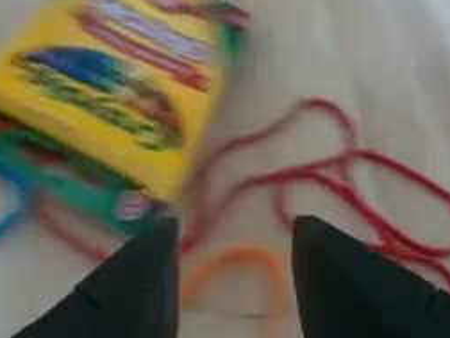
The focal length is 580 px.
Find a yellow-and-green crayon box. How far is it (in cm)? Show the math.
Position in the image: (108, 77)
Edge pixels: (18, 34), (204, 132)
Apparent span = √((204 − 18)² + (132 − 34)²) = 210 px
Actual span ≈ 7.0 cm
Distance from the camera = focal length × actual span / apparent span = 580 × 7.0 / 210 = 19.3 cm
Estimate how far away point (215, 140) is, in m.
0.21
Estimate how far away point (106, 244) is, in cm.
17.5
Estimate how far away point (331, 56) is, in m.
0.26
